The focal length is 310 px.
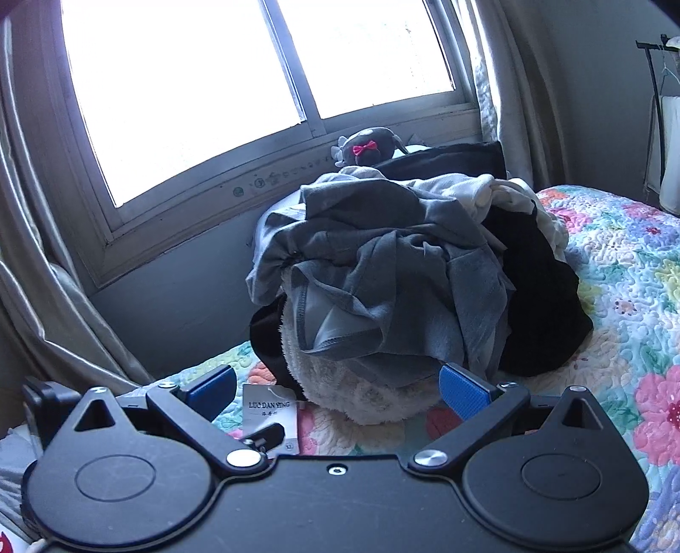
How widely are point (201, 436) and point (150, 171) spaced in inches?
38.48

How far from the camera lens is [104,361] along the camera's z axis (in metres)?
0.64

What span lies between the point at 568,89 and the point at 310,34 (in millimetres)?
1122

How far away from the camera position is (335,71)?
0.88 metres

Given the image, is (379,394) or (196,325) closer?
(379,394)

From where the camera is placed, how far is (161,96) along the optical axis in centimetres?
70.7

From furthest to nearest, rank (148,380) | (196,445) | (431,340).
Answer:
(148,380) > (431,340) > (196,445)

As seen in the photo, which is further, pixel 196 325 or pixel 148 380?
pixel 196 325

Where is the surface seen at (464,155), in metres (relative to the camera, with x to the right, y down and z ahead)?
(0.203, -0.221, 0.437)

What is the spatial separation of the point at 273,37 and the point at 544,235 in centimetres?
95.3

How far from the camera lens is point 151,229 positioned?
80.2cm

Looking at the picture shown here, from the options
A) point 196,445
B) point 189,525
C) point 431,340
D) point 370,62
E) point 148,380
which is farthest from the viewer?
point 370,62

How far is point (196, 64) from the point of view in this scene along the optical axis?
70.7cm

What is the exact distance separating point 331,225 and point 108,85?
3.040 feet

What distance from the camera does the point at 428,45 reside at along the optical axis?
95.6 cm

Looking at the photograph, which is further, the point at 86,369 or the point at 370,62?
the point at 370,62

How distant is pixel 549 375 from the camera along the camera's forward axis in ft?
1.11

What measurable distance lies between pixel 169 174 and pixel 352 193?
2.348 ft

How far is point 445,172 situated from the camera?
443 mm

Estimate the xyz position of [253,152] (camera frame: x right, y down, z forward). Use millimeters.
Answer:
(-246, -429, 858)

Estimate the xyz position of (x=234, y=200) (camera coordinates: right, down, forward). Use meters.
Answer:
(-0.299, -0.282, 0.871)

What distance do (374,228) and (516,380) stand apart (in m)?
0.27

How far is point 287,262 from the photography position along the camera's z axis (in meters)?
0.39
